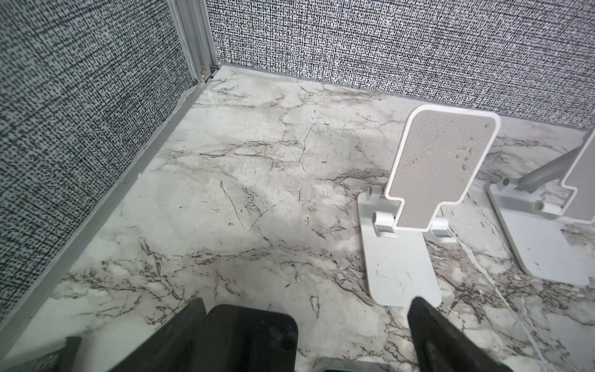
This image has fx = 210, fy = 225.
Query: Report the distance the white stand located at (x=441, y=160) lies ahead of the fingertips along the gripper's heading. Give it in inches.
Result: 3 inches
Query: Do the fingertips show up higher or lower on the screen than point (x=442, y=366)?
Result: higher
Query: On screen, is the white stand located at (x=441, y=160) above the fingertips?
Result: yes
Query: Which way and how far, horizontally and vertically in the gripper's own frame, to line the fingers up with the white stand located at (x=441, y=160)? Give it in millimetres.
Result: right 100 millimetres / up 37 millimetres
